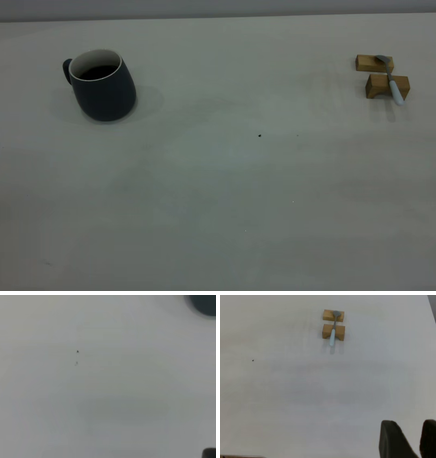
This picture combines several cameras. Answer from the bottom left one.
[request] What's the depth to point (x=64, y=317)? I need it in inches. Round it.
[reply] 23 in
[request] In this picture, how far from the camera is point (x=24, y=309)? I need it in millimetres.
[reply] 605 mm
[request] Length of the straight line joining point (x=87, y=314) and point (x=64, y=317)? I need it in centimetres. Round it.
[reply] 4 cm
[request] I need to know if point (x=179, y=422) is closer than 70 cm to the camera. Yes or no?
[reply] yes
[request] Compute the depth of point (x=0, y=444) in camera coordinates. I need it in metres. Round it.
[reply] 0.49 m
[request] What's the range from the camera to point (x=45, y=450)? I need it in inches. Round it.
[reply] 19 in
